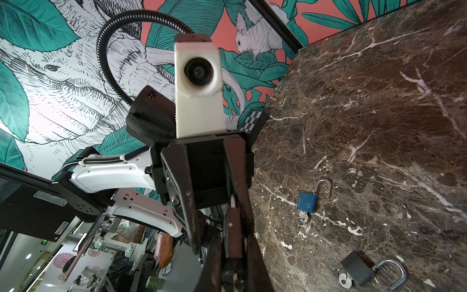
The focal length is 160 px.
Guess how far the key at (x=302, y=219) is from the lens.
A) 201 millimeters
B) 119 millimeters
C) 574 millimeters
D) 339 millimeters
D) 339 millimeters
What left-right shift would put the TCP in line with the key at (x=302, y=219)?
A) right by 150 millimeters
B) left by 150 millimeters
A) right by 150 millimeters
